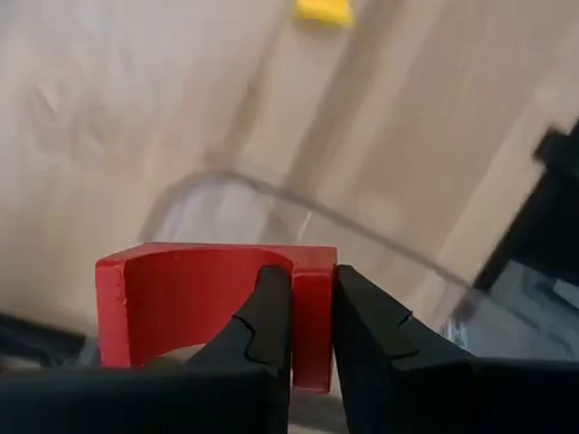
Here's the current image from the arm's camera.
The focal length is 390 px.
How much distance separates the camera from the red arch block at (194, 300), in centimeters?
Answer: Around 11.0 centimeters.
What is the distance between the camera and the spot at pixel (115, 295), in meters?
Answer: Around 0.092 meters.
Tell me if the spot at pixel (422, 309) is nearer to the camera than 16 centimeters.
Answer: No.
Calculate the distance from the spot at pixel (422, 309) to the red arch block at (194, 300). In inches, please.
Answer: Around 10.7 inches.
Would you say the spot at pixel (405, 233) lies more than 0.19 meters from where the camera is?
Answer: Yes.
